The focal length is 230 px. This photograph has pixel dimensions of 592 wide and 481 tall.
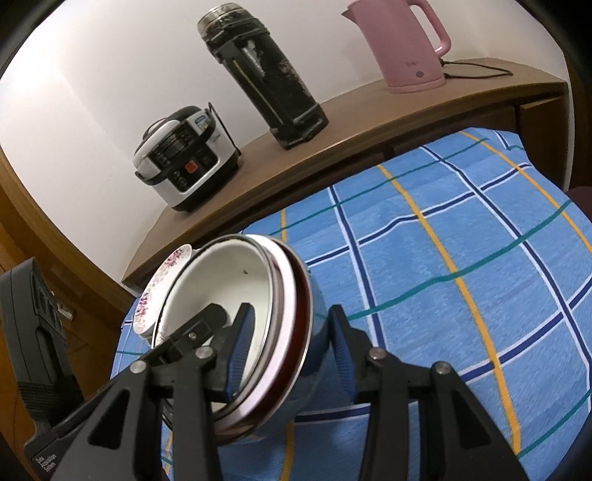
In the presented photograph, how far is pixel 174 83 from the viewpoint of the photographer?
1.626ft

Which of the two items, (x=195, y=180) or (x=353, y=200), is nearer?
(x=353, y=200)

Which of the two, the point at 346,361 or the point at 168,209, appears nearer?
the point at 346,361

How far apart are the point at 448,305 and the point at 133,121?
0.937 m

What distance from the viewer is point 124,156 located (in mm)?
642

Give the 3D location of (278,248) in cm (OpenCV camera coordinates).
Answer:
(-0.5, -0.3, 11.3)

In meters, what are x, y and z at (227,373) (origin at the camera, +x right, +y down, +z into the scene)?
(-0.021, 0.041, 0.068)

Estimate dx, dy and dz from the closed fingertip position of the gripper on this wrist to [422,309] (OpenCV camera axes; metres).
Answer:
(0.100, 0.006, 0.017)

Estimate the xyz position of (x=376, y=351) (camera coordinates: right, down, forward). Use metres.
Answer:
(0.033, 0.037, 0.075)

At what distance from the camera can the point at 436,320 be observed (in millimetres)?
134

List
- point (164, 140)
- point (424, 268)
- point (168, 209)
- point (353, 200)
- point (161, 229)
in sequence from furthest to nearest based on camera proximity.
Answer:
point (168, 209), point (161, 229), point (164, 140), point (353, 200), point (424, 268)

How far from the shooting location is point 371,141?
29.5 centimetres

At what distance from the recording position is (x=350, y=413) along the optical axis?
127mm

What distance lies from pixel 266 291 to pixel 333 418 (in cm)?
10.7

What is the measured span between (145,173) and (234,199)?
225 millimetres

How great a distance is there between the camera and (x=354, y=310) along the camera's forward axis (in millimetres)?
183

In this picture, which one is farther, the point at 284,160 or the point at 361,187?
the point at 284,160

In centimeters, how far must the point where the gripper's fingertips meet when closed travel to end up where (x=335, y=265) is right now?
11.0

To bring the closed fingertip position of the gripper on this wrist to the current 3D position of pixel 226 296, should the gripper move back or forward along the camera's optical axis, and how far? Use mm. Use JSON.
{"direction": "forward", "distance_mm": 36}

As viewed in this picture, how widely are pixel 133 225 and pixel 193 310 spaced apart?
660 mm

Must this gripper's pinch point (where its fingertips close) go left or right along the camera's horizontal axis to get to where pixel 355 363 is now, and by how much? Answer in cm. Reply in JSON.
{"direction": "right", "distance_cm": 2.3}

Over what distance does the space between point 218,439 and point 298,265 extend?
0.088 meters

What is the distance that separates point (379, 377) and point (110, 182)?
2.811 feet

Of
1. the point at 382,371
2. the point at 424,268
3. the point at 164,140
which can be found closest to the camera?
the point at 382,371

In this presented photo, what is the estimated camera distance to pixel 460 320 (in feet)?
0.401

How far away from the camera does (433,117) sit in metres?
0.253

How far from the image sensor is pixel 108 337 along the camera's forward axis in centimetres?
55.1
